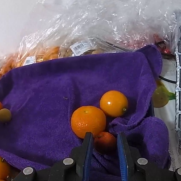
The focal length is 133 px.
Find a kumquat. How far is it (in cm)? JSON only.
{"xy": [114, 103], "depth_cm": 15.3}
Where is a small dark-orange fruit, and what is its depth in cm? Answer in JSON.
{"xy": [105, 141], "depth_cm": 12.8}
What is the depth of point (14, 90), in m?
0.265
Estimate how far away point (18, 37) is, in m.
0.359
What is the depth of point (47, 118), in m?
0.186
